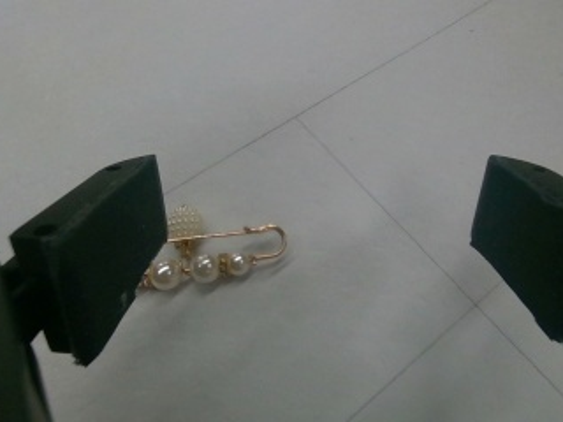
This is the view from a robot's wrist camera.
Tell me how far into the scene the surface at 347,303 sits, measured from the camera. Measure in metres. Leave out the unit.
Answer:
0.119
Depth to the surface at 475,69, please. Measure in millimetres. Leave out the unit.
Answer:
160
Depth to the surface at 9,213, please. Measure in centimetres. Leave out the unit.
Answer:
13.6
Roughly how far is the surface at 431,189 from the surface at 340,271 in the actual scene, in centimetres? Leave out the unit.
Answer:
4.6
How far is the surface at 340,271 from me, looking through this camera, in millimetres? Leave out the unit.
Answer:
123
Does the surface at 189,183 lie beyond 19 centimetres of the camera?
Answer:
No
